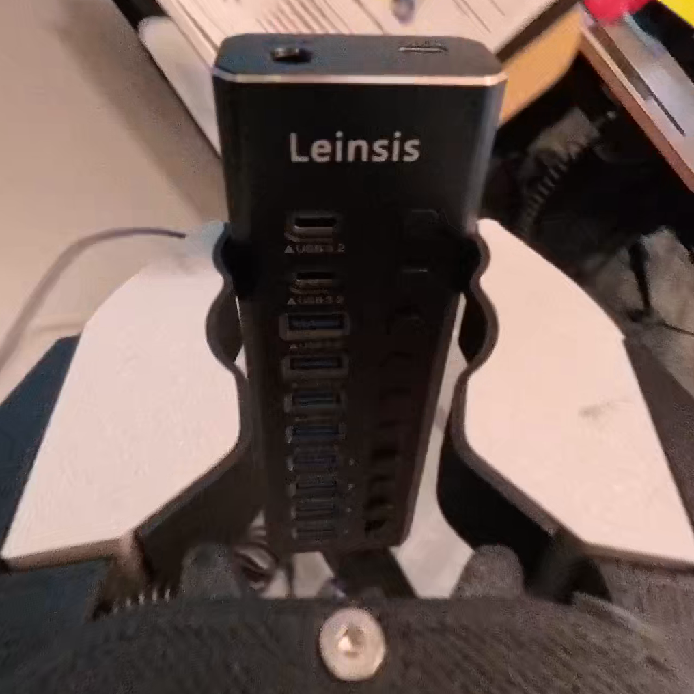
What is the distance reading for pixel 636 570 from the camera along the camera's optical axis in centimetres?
6.5

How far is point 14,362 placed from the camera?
1.131ft

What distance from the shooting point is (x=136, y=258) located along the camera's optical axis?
412 millimetres

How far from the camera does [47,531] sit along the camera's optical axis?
67 mm

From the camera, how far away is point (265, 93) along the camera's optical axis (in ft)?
0.281

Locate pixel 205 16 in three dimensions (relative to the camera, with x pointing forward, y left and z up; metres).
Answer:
(0.378, 0.106, 0.251)

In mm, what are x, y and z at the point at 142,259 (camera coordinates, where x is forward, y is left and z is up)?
(414, 156, 72)

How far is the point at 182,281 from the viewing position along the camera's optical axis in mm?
103

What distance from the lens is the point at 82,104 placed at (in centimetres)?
42.6

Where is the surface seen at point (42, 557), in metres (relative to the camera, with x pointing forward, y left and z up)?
(0.066, 0.034, -0.022)

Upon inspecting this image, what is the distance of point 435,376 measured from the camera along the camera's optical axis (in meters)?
0.141

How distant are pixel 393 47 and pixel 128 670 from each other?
0.314 feet

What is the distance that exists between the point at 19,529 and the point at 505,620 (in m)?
0.054

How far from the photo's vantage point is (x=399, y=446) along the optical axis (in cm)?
15.8
